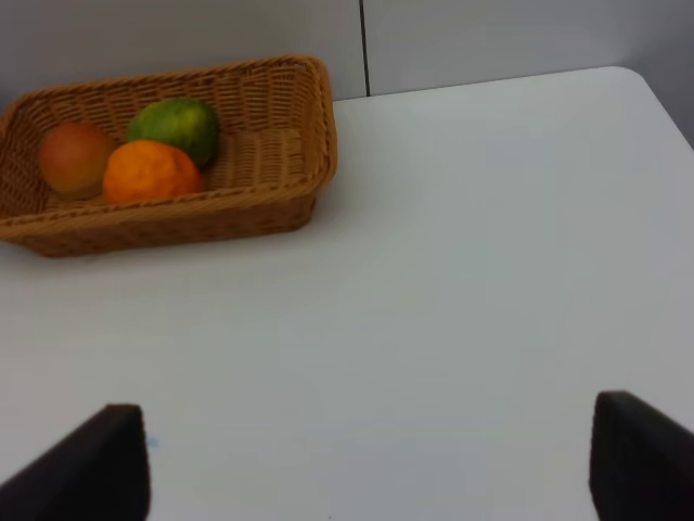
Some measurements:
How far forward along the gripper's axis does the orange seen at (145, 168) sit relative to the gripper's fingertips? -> Around 39.7 cm forward.
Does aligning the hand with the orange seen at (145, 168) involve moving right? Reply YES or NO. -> NO.
